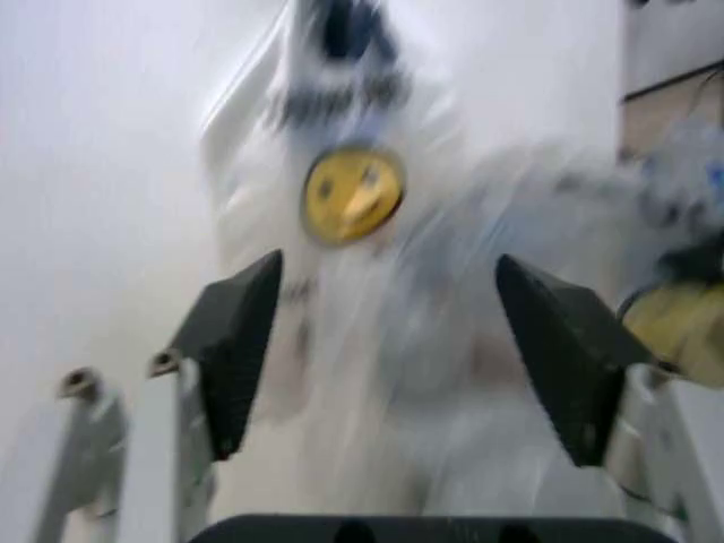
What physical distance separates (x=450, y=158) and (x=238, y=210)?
25.4cm

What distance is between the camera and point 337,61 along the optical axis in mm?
402

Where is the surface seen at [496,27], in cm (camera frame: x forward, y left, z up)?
(48.2, -17.7, 24.6)

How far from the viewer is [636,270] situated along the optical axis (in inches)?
9.60

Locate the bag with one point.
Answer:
[373, 284]

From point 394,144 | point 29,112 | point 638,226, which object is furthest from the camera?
point 394,144

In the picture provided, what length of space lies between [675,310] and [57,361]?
49.9 cm

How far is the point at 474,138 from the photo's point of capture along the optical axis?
19.52 inches

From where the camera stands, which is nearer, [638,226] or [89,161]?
[638,226]

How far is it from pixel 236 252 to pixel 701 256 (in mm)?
381

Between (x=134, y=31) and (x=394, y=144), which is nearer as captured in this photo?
(x=134, y=31)

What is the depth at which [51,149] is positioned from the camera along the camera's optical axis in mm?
319

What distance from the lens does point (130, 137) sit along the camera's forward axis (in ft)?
1.118

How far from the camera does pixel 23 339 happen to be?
0.333 meters

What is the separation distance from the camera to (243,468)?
0.440m

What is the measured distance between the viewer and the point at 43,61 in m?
0.307

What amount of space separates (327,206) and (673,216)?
304 millimetres

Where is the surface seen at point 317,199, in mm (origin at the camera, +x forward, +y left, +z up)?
(413, 50, 64)
